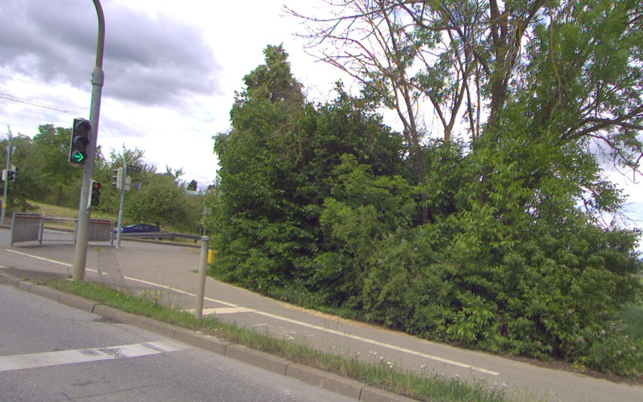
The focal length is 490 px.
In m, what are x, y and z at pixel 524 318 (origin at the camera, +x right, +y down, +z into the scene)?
(4.27, 2.37, 9.84)

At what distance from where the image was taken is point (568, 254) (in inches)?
373

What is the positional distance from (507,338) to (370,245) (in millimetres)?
3717

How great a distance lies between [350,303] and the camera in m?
11.6

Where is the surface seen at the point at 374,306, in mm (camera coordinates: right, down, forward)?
(1239, 2344, 11295)

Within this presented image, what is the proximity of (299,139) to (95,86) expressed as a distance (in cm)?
511

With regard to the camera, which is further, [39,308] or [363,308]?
[363,308]

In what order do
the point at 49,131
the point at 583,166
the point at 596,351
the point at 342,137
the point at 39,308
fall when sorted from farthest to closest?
the point at 49,131, the point at 342,137, the point at 583,166, the point at 596,351, the point at 39,308

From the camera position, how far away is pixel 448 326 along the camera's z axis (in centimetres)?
1033

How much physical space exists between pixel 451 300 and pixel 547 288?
1.99 m

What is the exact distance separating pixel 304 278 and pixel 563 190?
7315 mm

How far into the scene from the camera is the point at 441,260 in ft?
35.6

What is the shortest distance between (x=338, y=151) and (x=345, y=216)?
3.46 meters

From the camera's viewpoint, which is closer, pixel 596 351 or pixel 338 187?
pixel 596 351

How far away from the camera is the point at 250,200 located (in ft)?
47.1

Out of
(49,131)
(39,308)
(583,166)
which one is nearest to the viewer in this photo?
(39,308)

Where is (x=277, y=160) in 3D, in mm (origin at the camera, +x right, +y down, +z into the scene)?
(-1161, -1037, 13842)

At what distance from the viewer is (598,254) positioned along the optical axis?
30.9ft

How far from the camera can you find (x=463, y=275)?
10.3 meters

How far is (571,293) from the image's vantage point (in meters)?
9.46

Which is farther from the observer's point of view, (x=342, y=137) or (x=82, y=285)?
(x=342, y=137)

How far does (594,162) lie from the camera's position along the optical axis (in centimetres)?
1128

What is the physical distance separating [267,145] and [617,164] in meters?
10.1
